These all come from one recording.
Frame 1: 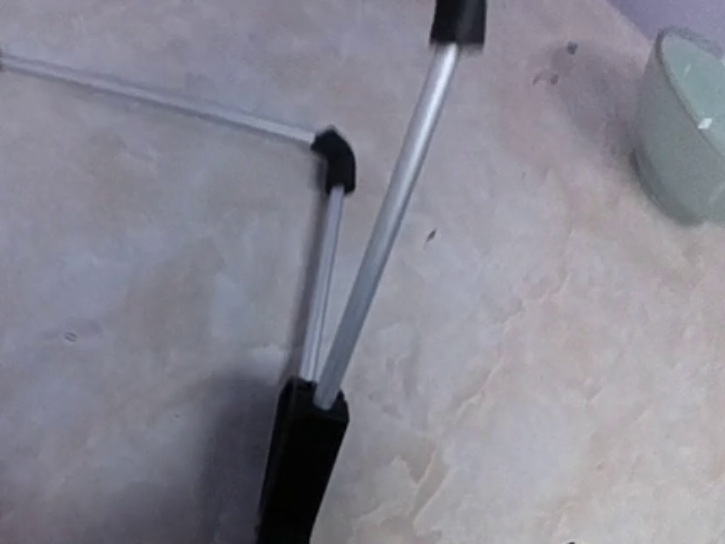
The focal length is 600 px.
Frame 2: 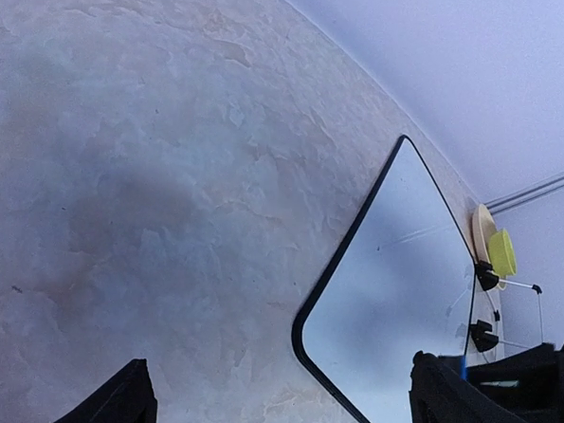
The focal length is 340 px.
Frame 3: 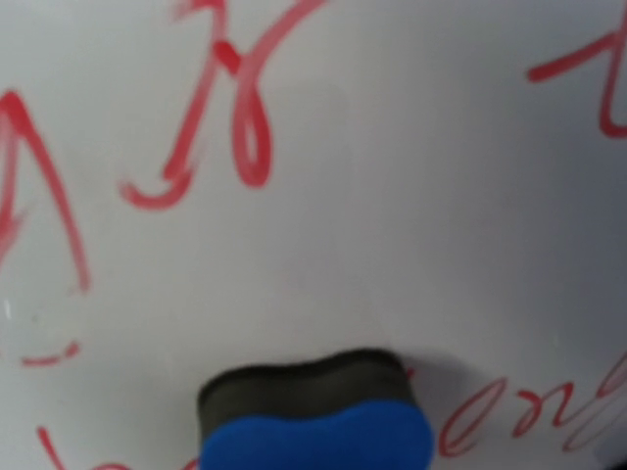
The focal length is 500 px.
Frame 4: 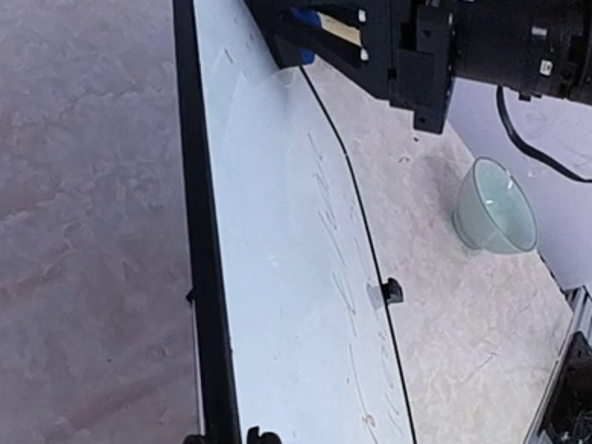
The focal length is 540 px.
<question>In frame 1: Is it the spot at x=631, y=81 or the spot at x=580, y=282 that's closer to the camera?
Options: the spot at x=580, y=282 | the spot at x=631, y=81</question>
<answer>the spot at x=580, y=282</answer>
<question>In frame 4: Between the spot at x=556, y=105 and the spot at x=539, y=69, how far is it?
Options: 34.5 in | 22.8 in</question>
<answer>22.8 in</answer>
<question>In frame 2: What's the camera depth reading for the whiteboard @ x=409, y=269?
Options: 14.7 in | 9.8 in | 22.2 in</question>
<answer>14.7 in</answer>
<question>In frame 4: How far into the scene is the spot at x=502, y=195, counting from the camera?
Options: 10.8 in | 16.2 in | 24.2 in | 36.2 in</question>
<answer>24.2 in</answer>
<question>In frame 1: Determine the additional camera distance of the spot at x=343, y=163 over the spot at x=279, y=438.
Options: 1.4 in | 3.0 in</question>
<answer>3.0 in</answer>
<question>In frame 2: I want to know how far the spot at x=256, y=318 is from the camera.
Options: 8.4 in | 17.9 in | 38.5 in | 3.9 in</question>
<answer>8.4 in</answer>
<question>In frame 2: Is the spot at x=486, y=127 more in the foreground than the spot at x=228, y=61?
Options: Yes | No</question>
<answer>No</answer>
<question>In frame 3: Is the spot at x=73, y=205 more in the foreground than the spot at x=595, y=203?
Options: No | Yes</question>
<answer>Yes</answer>
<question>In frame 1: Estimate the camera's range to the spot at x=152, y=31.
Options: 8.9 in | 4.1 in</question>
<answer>8.9 in</answer>
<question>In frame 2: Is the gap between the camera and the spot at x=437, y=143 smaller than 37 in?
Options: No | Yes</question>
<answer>Yes</answer>
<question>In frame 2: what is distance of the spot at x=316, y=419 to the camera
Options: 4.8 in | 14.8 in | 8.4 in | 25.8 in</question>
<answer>8.4 in</answer>
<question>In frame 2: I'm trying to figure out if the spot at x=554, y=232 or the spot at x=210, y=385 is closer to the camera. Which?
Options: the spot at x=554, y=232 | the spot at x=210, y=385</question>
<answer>the spot at x=210, y=385</answer>
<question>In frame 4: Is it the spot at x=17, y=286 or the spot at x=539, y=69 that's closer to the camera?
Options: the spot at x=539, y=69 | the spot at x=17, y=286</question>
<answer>the spot at x=539, y=69</answer>
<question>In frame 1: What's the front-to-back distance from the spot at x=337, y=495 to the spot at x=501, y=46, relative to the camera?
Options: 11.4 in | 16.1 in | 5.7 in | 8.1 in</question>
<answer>5.7 in</answer>
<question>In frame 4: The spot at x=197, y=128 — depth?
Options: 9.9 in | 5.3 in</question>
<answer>5.3 in</answer>
